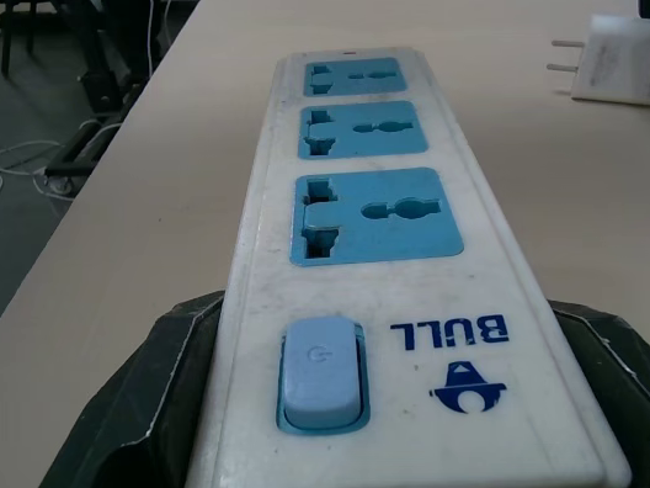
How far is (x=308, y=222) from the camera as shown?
0.310 ft

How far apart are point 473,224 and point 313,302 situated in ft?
0.12

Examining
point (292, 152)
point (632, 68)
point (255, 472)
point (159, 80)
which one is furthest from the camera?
point (159, 80)

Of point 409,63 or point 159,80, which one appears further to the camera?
point 159,80

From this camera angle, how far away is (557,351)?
6.7 cm

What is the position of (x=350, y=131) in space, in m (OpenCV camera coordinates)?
(0.006, -0.029, 0.125)

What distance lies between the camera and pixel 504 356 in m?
0.07

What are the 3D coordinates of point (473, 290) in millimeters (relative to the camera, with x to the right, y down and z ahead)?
(24, 7, 77)

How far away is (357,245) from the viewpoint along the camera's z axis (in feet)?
0.29

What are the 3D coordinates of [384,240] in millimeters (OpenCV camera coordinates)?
(11, -1, 89)

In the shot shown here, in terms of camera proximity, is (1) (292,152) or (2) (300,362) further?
(1) (292,152)

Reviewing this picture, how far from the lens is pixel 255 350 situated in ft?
0.23

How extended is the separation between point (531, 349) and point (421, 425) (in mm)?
20

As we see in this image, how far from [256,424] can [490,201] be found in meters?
0.06

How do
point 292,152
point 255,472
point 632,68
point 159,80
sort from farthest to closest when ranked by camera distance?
point 159,80 → point 632,68 → point 292,152 → point 255,472

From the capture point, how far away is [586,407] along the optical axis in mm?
61

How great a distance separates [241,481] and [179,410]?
0.041 ft

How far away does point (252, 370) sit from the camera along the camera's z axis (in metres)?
0.07

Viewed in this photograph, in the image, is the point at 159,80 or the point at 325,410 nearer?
the point at 325,410

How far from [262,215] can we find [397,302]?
0.122 ft

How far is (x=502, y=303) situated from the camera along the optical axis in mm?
75

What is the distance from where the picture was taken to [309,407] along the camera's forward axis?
61mm

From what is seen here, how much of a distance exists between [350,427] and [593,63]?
23.6 cm
